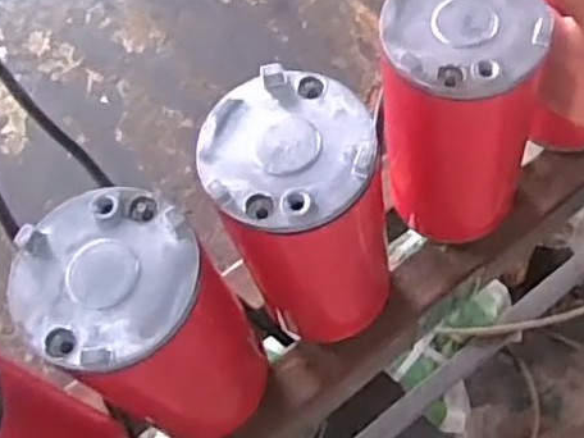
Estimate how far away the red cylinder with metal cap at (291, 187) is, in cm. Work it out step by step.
Edge pixels: (248, 81), (375, 320)
Real span ≈ 14.3 cm
Span in pixels = sqrt((375 - 248)^2 + (320 - 81)^2) = 271 px
Focal length ≈ 760 px
Depth = focal length * real span / span in pixels = 760 * 14.3 / 271 = 40.1 cm
